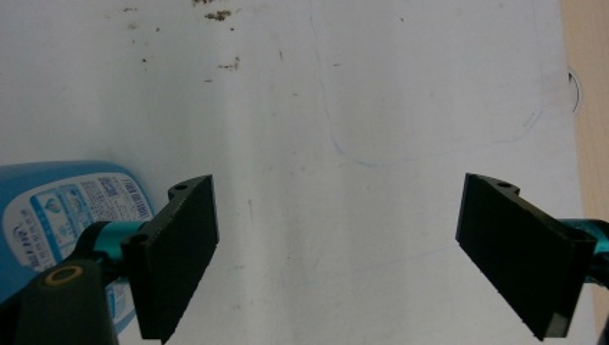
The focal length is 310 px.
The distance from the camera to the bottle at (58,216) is 11 cm.
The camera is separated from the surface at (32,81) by 19 cm.
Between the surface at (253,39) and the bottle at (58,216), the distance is 15 cm.
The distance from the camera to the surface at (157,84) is 20 cm.
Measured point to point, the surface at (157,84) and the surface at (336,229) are 15 cm apart.
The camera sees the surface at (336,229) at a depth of 22 cm.
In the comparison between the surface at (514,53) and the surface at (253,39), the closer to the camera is the surface at (253,39).
